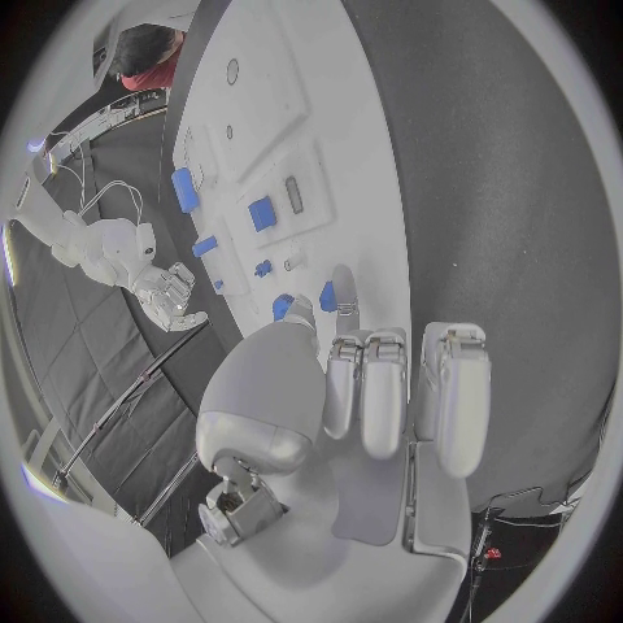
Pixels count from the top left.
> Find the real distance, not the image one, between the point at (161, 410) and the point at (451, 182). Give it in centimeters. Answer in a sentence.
The distance of the point at (161, 410) from the point at (451, 182) is about 134.8 centimeters.
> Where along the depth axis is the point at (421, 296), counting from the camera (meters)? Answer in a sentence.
The z-distance from the camera to the point at (421, 296) is 0.117 meters.
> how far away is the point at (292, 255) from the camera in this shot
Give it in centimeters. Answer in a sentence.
In camera coordinates, the point at (292, 255) has a depth of 17.5 centimeters.
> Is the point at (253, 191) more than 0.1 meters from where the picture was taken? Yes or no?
yes
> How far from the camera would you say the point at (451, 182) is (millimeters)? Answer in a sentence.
From the viewpoint of this photo, the point at (451, 182) is 73 millimeters away.
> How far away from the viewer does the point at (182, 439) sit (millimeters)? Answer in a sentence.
The point at (182, 439) has a depth from the camera of 831 millimeters.
